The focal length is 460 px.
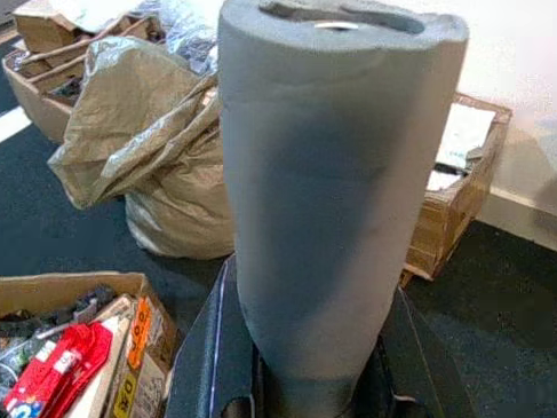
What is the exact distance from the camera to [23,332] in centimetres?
96.8

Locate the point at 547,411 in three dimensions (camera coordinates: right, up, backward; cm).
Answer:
(44.8, -33.8, -79.9)

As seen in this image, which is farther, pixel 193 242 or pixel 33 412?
pixel 193 242

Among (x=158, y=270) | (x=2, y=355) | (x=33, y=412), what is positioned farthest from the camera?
(x=158, y=270)

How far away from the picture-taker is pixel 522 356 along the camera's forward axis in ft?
2.83

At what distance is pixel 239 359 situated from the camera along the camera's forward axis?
0.07 m

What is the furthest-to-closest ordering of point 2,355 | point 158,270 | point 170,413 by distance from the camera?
1. point 158,270
2. point 2,355
3. point 170,413

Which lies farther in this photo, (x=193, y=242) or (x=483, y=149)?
(x=193, y=242)

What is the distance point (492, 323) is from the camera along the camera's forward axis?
91.0 cm

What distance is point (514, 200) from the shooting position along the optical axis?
992 mm

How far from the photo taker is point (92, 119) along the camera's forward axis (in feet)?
2.87

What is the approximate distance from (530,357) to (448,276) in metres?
0.21

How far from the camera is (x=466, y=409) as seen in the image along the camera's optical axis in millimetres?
66

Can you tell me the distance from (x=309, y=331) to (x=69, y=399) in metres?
0.83

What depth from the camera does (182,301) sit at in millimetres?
1070

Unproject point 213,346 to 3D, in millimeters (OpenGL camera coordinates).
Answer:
(-10, -20, -69)

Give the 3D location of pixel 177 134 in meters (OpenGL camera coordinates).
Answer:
(-0.196, 0.144, -0.888)

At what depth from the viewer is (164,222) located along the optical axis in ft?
3.31

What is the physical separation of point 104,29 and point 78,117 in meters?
0.38

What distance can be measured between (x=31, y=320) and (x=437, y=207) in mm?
851

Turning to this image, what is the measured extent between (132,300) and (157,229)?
0.18m

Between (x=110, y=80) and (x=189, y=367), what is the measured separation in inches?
36.18
